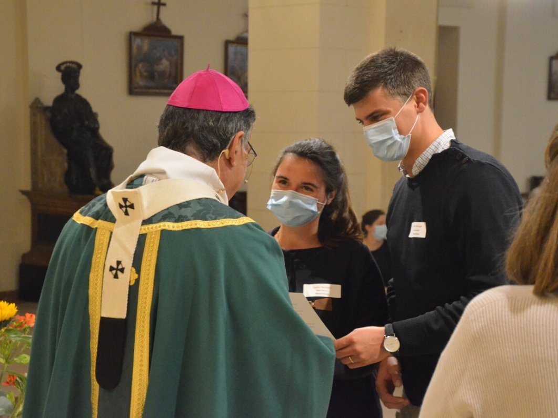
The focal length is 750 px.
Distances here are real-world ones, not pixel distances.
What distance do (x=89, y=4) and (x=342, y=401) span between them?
24.6 ft

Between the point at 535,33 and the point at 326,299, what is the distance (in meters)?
8.63

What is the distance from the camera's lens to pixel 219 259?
64.3 inches

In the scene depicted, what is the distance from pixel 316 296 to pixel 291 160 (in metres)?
0.51

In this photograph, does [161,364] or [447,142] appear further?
[447,142]

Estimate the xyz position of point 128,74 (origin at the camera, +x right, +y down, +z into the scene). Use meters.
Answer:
(-1.84, -1.64, 9.13)

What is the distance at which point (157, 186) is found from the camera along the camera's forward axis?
1.71 meters

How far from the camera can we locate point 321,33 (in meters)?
5.78

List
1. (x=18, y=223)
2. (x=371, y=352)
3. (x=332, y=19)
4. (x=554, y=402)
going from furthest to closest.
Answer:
1. (x=18, y=223)
2. (x=332, y=19)
3. (x=371, y=352)
4. (x=554, y=402)

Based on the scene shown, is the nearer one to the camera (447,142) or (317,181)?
(447,142)

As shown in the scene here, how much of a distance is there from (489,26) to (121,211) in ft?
28.4

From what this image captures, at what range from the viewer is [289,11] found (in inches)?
231

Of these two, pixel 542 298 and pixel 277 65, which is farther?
pixel 277 65

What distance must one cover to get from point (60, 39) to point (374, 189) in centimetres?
432

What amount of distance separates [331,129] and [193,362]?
14.9 ft

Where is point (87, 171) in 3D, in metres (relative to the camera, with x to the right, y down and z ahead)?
(-2.07, -0.41, 8.10)

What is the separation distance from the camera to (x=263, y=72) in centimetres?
608

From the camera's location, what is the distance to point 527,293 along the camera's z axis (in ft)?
3.60

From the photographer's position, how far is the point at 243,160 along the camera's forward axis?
6.18 ft

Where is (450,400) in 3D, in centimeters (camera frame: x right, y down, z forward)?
(26, 30, 115)

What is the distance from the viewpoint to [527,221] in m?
1.13

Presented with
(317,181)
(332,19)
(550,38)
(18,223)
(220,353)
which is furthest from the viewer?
(550,38)

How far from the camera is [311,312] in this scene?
6.62 ft
